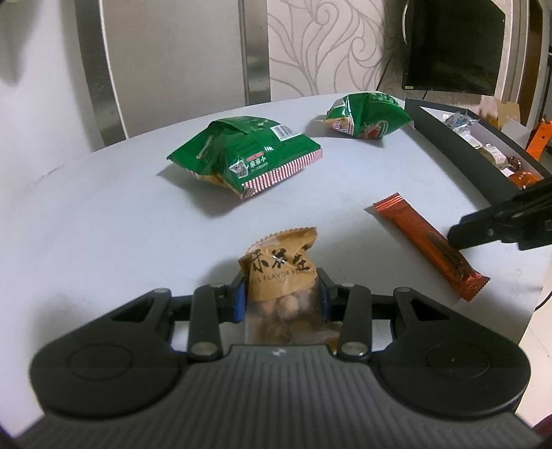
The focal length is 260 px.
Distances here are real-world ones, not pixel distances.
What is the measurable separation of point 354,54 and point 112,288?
77.2 centimetres

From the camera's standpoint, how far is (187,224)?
8.56 inches

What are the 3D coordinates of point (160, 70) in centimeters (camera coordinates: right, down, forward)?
(-23.5, -28.1, 41.0)

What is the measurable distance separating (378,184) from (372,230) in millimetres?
73

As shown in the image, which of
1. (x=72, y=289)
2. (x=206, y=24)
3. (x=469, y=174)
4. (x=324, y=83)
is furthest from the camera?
(x=324, y=83)

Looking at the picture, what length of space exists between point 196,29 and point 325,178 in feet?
1.33

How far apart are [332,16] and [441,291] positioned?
0.68 meters

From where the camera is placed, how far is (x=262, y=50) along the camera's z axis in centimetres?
46.5

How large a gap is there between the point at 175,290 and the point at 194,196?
11.1cm

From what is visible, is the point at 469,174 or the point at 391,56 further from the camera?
the point at 391,56

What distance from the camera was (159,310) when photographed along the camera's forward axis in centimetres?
7.7

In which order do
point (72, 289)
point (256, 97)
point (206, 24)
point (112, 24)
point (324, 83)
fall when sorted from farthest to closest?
1. point (324, 83)
2. point (256, 97)
3. point (206, 24)
4. point (112, 24)
5. point (72, 289)

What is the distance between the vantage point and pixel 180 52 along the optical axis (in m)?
0.41

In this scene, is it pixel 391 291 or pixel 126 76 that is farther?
pixel 126 76

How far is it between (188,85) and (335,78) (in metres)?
0.42

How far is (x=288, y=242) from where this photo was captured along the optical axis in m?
0.14

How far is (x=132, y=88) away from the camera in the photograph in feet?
1.33

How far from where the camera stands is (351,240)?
19.9 cm

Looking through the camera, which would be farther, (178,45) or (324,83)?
(324,83)

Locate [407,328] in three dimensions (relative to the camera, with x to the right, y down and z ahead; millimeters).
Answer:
(38, 34, 64)

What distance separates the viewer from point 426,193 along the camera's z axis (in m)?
0.25

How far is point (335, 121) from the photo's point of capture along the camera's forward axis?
319 millimetres

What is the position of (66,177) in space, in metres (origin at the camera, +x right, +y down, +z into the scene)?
(-0.343, -0.058, 0.303)
